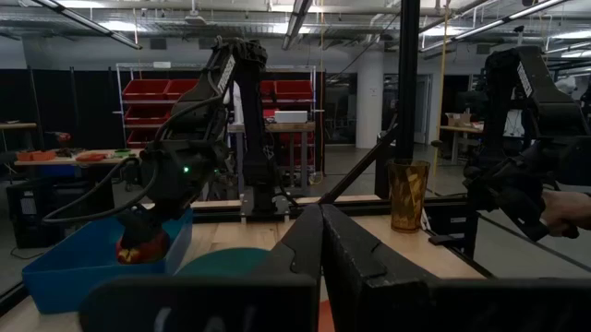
1. how far is the spot at pixel <342, 54> from the apple at <143, 248> in real life
Answer in a sentence.
I'd say 16.6 ft.
2. From this vantage point, how far off is the spot at pixel <539, 268>? Tell me briefly.
Looks like 6.9 ft.
3. Now find how far the spot at pixel <416, 257> is from the spot at pixel <384, 214>. Tell me briefly.
Just about 0.8 ft.
4. How far is the spot at pixel <218, 132> to the spot at pixel <496, 254>? Tell me briefly.
About 8.6 ft, straight-line.
5. Roughly how far is the spot at pixel <539, 268> from the spot at pixel <17, 235> in the actual scene? Tell me briefly.
13.8 ft
6. Could you estimate how far the apple at <143, 248> is from the camera? Answer in a sentence.
It's roughly 1.4 ft from the lens.
7. The spot at pixel <218, 132> is it farther from camera than the spot at pixel <384, 214>?
no
